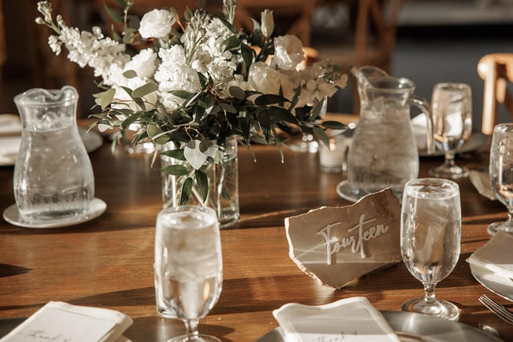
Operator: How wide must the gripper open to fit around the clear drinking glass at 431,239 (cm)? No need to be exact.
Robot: 7 centimeters.
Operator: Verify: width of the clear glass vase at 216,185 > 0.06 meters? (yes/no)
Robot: Yes.
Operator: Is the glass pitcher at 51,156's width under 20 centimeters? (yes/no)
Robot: Yes.
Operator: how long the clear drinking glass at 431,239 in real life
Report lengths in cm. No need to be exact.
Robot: 18 centimeters.
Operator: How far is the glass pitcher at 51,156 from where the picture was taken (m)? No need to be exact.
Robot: 1.79 meters.
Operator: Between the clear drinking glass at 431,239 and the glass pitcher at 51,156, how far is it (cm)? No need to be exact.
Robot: 65 centimeters.
